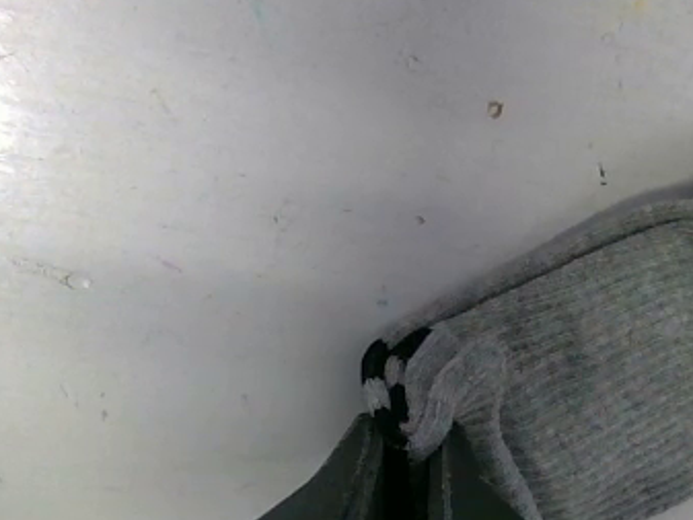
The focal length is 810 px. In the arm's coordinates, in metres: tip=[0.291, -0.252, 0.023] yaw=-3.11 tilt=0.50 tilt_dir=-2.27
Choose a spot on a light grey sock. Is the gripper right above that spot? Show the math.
Light grey sock: at (644, 364)
Spot straight below the gripper: (394, 395)
Gap right in the image ≈ 0.053 m
Gap up in the image ≈ 0.001 m
Image right, in the arm's axes = (cos(yaw), sin(yaw)) = (cos(-3.11), sin(-3.11)) = (-1.000, -0.032)
Image up, in the arm's axes = (-sin(yaw), cos(yaw)) = (0.032, -1.000)
Move = gap right × image right + gap up × image up = 0.053 × (-1.000, -0.032) + 0.001 × (0.032, -1.000) = (-0.053, -0.003) m
Goal = tip + move = (0.291, -0.252) + (-0.053, -0.003) = (0.238, -0.255) m
Length of the move = √((-0.053)² + (-0.003)²) = 0.053 m
Lined up (within 0.02 m)? 0.053 ≥ 0.02, so no
